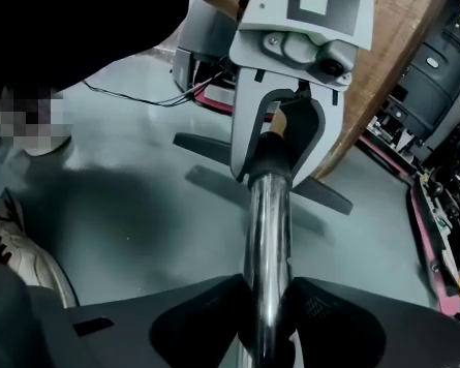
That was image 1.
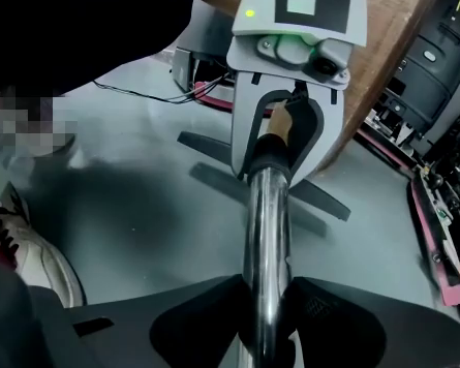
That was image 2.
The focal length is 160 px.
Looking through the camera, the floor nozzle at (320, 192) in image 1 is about 16.8 centimetres away.
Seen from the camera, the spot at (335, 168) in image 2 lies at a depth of 37.3 centimetres.
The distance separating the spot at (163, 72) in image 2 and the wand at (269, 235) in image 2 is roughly 101.1 centimetres.
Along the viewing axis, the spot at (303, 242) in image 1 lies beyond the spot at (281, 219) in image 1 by 10.6 centimetres.
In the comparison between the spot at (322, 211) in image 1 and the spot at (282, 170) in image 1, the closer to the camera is the spot at (282, 170) in image 1.
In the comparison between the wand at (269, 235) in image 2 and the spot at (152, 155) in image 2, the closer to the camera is the wand at (269, 235) in image 2.
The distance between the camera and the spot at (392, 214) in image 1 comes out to 30.4 centimetres.
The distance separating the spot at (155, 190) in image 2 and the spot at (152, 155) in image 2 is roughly 9.4 centimetres.
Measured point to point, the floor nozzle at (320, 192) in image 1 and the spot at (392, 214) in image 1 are 40.1 centimetres apart.
